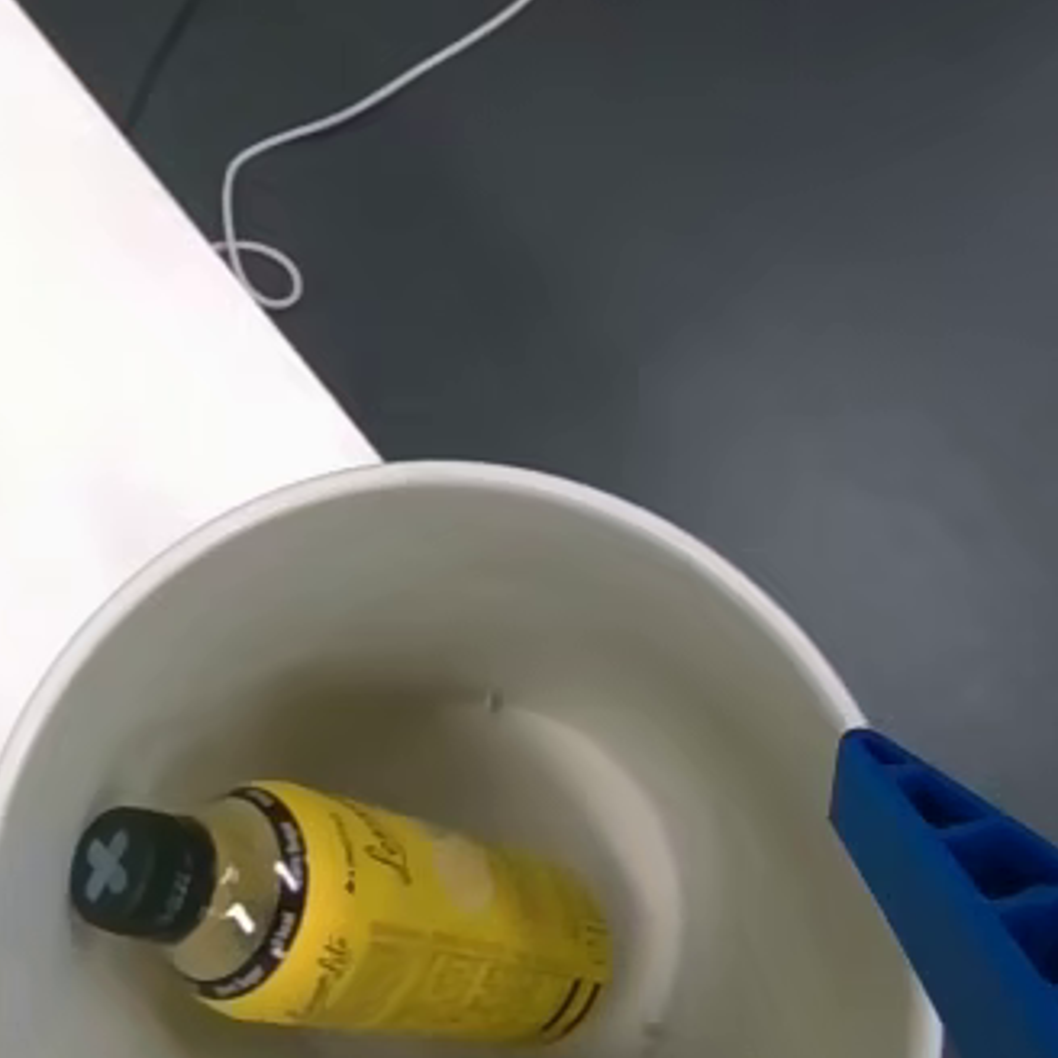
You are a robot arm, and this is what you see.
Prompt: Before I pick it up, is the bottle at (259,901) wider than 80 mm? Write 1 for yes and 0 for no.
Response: 0

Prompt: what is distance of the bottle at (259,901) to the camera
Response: 327 mm

